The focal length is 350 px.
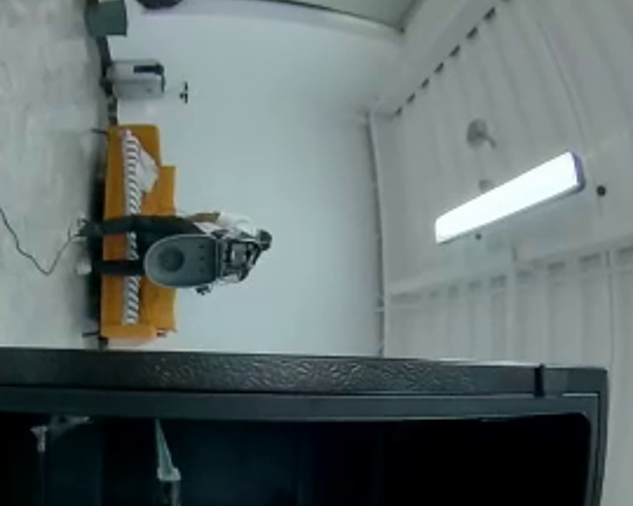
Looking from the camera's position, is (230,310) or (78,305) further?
(230,310)

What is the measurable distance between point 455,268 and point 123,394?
9.912 feet

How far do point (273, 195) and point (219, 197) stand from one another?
504 mm

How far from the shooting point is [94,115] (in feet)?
8.463

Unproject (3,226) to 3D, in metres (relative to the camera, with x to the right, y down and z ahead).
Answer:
(-1.120, -0.185, 1.005)

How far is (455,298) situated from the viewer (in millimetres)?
2998

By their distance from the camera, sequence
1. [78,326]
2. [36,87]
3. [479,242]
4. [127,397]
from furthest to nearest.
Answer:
[479,242]
[78,326]
[36,87]
[127,397]

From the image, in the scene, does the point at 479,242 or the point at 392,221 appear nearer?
the point at 479,242

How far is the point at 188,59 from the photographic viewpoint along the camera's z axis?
3.094m

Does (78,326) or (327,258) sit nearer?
(78,326)

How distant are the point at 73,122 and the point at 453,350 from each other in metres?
3.208

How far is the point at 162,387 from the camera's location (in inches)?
5.51

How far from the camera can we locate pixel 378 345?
11.581 feet

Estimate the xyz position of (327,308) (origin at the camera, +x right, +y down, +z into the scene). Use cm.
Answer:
(10.7, 49.6, 338.8)

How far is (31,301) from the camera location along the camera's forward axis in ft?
4.015

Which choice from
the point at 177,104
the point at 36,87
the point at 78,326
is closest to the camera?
the point at 36,87

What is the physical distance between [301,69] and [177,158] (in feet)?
4.671

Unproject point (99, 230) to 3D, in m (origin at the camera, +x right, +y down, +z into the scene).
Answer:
(-1.489, -0.237, 2.248)

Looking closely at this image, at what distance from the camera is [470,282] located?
285.7cm

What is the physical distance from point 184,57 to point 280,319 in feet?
8.241

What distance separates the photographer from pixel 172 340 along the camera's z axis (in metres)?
2.748

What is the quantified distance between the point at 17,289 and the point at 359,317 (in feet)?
9.656

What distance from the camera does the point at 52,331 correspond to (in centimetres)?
144.9
